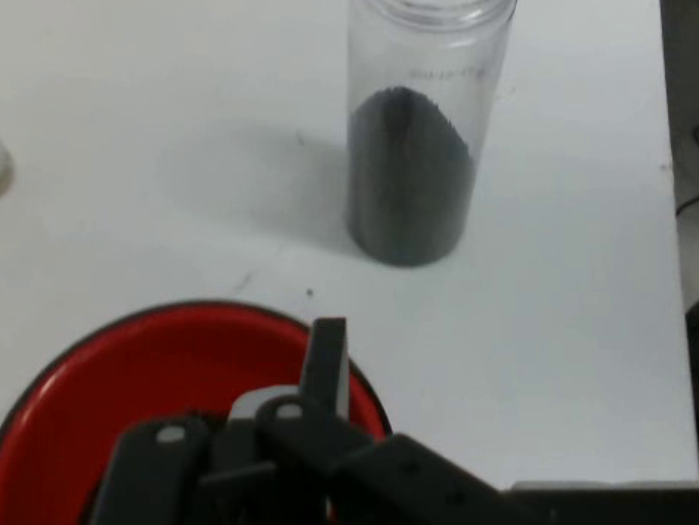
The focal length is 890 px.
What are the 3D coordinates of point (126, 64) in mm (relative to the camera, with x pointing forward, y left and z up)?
(523, 128, 114)

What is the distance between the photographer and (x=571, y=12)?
54.2 centimetres

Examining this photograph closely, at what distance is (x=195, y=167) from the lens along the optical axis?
48.7 centimetres

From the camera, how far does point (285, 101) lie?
50.9 cm

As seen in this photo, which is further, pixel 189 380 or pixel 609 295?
pixel 609 295

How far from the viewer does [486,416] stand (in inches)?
16.37

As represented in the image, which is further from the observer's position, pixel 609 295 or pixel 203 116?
pixel 203 116

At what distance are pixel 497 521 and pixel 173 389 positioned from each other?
0.307 m

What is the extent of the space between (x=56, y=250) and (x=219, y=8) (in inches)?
7.19

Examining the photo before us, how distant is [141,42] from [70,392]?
0.243 metres

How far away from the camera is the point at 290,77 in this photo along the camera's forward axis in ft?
1.697

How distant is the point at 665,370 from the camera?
42.7cm

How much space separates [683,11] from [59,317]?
1117 mm

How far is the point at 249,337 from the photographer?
379 mm

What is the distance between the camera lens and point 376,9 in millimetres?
315

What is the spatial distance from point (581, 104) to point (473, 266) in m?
0.128

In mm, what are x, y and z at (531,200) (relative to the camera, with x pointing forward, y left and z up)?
(475, -98, 33)

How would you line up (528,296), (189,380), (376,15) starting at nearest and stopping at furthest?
1. (376,15)
2. (189,380)
3. (528,296)

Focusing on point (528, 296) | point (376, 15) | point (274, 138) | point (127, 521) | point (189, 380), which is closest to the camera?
point (127, 521)

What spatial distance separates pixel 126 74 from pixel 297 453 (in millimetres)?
430

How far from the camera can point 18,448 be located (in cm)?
35.4

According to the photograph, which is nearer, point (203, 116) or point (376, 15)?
point (376, 15)

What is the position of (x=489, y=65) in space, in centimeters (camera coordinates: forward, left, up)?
(34.2, -5.4, 7.6)
